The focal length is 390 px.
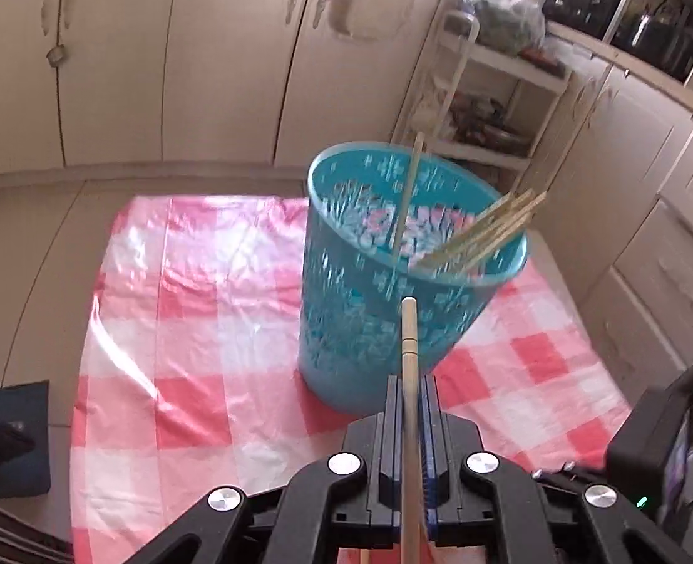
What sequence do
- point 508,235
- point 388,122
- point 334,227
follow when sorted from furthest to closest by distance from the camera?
point 388,122 → point 508,235 → point 334,227

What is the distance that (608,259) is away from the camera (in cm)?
84.0

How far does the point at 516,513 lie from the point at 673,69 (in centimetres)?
138.5

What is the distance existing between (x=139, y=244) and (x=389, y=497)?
1.228 ft

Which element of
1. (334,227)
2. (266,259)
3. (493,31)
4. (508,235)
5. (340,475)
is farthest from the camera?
(493,31)

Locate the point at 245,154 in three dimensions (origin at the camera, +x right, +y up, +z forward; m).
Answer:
(-0.339, 0.413, 1.192)

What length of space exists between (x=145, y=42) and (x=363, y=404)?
3.697ft

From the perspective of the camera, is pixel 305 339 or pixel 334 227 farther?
pixel 305 339

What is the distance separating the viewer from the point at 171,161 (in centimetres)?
113.6

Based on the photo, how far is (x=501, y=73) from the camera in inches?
41.24

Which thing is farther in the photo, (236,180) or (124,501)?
(236,180)

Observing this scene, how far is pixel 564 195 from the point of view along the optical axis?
0.974m

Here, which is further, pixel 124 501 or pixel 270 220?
pixel 270 220

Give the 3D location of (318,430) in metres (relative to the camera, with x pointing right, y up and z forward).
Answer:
(-0.023, -0.109, 0.272)

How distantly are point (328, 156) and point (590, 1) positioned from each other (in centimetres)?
146.7

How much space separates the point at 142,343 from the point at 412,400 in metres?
0.255

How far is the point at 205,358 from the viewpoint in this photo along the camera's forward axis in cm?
29.4

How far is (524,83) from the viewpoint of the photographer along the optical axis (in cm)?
105.9

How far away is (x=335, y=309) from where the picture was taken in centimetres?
21.6

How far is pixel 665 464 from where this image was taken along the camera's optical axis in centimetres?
9.8

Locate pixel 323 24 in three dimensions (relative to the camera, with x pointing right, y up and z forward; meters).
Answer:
(-0.092, 0.736, 0.932)

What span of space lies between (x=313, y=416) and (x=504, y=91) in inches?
48.33

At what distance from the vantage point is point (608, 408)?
0.329 metres
